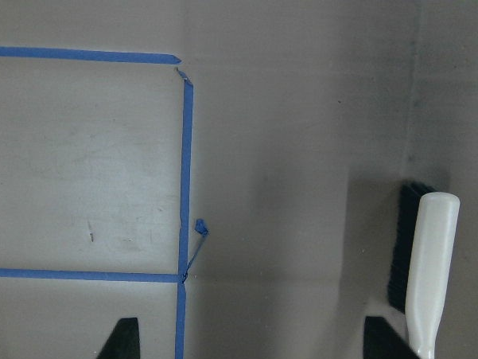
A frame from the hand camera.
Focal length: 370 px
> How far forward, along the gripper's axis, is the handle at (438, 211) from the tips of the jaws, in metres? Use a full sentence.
Along the tool axis, the handle at (438, 211) sits beyond the tool tip by 0.197 m.
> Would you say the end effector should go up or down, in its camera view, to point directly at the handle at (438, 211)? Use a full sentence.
Per the wrist feed, pointing the jaws at the handle at (438, 211) needs a move up.
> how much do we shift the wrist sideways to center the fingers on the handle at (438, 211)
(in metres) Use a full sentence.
Relative to the jaws, the side-to-side position of the handle at (438, 211) is 0.193 m right.
